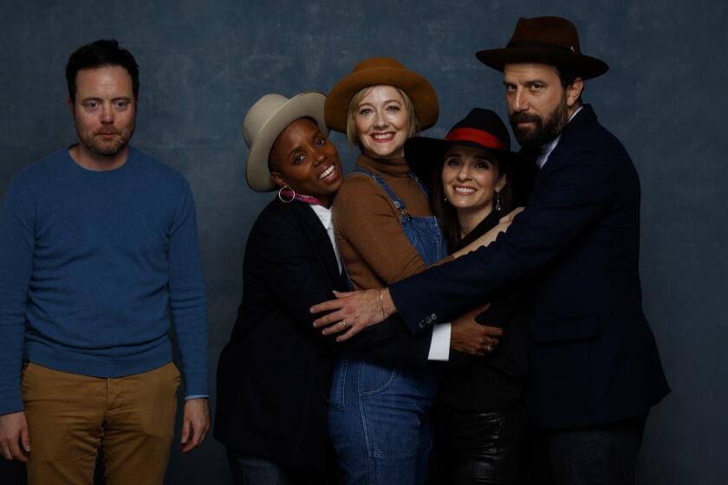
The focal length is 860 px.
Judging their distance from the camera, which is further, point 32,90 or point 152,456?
point 32,90

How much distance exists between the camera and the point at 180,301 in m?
3.06

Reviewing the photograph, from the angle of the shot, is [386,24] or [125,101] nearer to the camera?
[125,101]

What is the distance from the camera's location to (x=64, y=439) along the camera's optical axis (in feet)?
9.20

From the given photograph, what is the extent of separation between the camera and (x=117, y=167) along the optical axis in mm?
2949

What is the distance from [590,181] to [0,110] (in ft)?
9.61

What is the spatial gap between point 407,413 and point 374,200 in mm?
669

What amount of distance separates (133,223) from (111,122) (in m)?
0.34

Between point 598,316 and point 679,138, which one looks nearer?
point 598,316

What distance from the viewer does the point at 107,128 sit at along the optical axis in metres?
2.86

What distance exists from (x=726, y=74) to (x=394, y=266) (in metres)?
2.65

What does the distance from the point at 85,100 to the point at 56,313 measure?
28.2 inches

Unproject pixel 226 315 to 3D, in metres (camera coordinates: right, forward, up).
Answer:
(-0.71, 4.45, -0.38)

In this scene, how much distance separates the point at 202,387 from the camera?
308cm

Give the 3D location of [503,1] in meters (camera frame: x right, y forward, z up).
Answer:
(0.70, 4.35, 1.22)

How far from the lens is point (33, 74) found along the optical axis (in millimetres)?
4168

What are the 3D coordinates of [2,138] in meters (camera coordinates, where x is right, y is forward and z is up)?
(-1.75, 4.16, 0.50)

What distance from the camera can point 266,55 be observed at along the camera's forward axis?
4289 mm

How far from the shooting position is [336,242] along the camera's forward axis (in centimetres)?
282

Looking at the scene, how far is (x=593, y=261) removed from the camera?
8.70 feet
